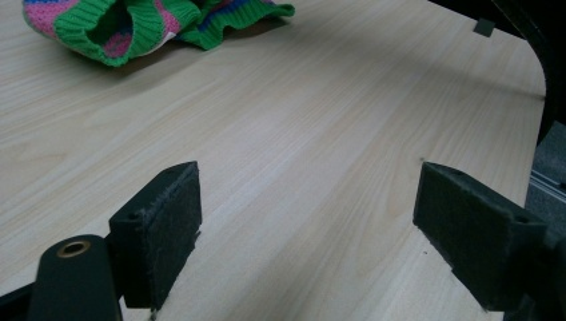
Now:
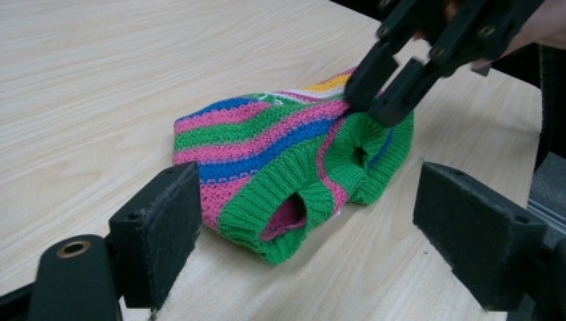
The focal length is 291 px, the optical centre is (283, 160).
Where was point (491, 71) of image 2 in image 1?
[495, 31]
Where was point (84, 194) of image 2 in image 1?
[48, 178]
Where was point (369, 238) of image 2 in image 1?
[363, 215]
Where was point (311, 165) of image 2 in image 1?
moved
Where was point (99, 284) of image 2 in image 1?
on the gripper
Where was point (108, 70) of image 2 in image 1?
hidden
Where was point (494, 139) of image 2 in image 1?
[497, 105]
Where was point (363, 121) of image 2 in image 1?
moved
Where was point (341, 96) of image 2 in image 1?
moved
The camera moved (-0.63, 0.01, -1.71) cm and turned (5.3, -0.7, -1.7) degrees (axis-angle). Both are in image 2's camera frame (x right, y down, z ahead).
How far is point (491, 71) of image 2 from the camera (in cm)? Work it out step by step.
Same point in image 1: (495, 31)
Lens distortion: small
With the camera's turn undone = (495, 31) rotated by (-5.3, 0.7, 1.7) degrees = (496, 67)
Parallax in x = 496 − 491 = 5 px, too small to triangulate
Estimated depth ≈ 38.7 cm
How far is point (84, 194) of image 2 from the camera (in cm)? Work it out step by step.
Same point in image 1: (48, 178)
Lens distortion: small
With the camera's turn undone = (48, 178) rotated by (-5.3, 0.7, 1.7) degrees = (51, 198)
Parallax in x = 51 − 84 = -33 px
Pixels from centre = 51 − 283 = -232 px
Depth = (focal length × move right − pixels from centre × move ahead) ÷ parallax = (291 × (-0.63) − (-232) × (-1.71)) ÷ (-33) = (-183.33 − 396.72) ÷ (-33) = -580.05 ÷ (-33) = 17.6 cm
